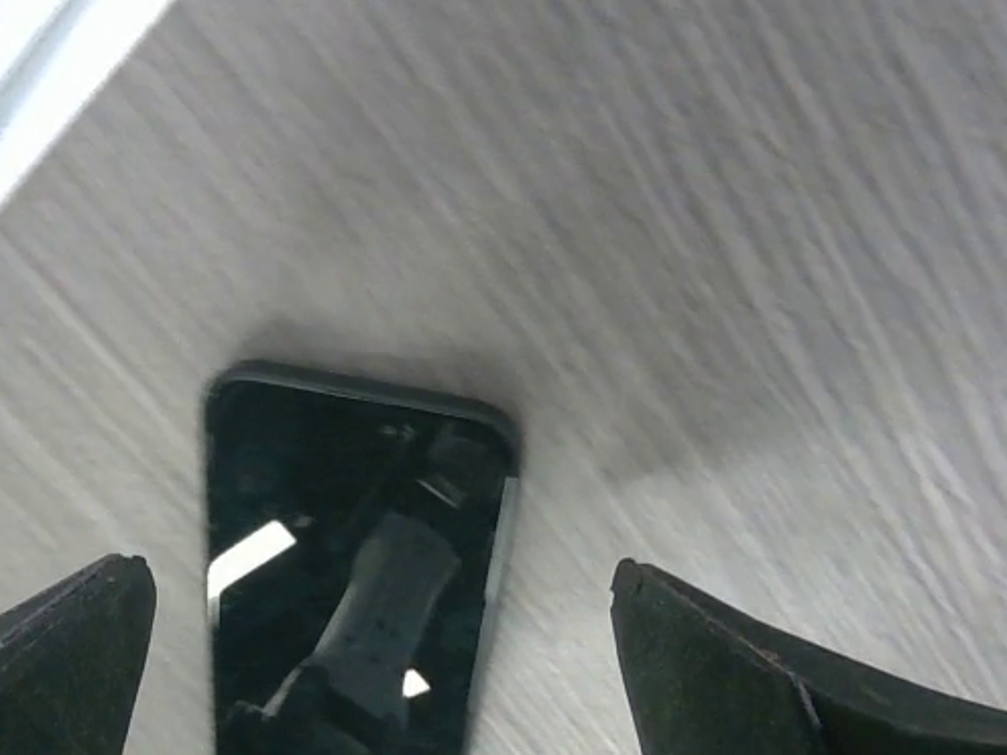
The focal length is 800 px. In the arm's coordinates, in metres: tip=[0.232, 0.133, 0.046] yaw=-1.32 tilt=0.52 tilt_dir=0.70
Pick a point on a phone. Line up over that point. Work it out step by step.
Phone: pixel (359, 493)
Spot straight below the gripper: (416, 513)
Offset right in the image ≈ -0.014 m
Offset up in the image ≈ 0.003 m
Image right, in the arm's axes = (cos(yaw), sin(yaw)) = (cos(-1.32), sin(-1.32)) = (0.248, -0.969)
Image up, in the arm's axes = (-sin(yaw), cos(yaw)) = (0.969, 0.248)
Move = offset right · image right + offset up · image up = -0.014 · (0.248, -0.969) + 0.003 · (0.969, 0.248) = (-0.001, 0.014) m
Target = tip + move = (0.232, 0.133) + (-0.001, 0.014) = (0.231, 0.147) m
Distance to move = √((-0.001)² + 0.014²) = 0.014 m
Already lined up (within 0.02 m)? 0.014 < 0.02, so yes
